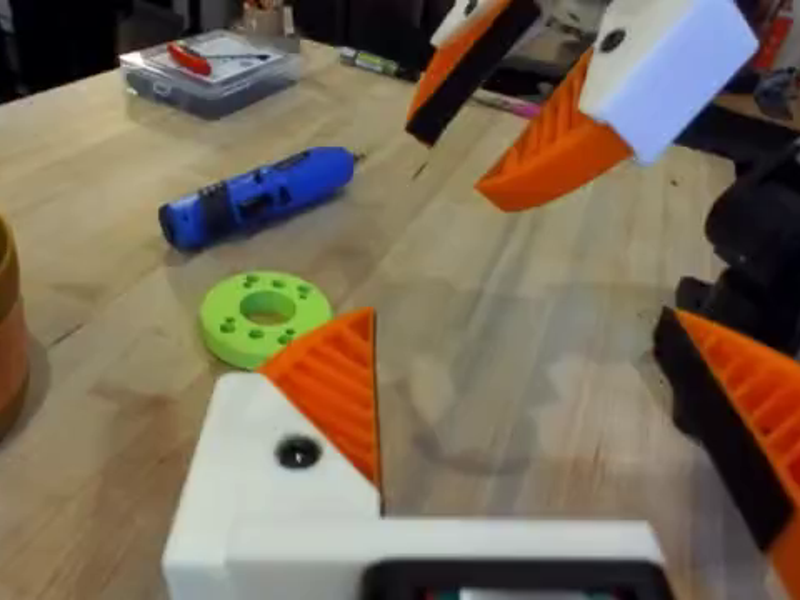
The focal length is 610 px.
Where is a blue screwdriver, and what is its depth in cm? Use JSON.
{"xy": [237, 205], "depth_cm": 48.9}
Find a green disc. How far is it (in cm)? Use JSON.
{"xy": [264, 307], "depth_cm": 43.2}
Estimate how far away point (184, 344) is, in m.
0.40
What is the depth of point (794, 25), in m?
1.80
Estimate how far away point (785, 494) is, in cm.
11.6
